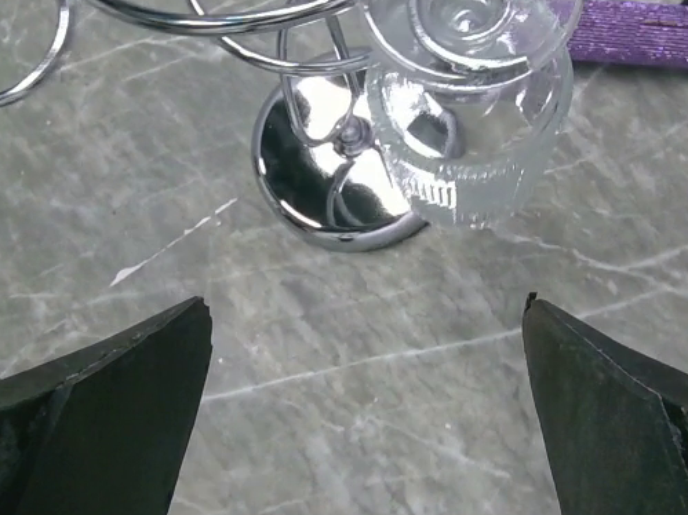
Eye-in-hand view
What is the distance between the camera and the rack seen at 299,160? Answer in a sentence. The rack seen at 299,160 appears at a camera distance of 37 centimeters.
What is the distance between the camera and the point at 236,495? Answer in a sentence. The point at 236,495 appears at a camera distance of 36 centimeters.
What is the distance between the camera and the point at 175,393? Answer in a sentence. The point at 175,393 appears at a camera distance of 13 centimeters.
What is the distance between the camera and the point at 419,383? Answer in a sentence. The point at 419,383 appears at a camera distance of 35 centimeters.
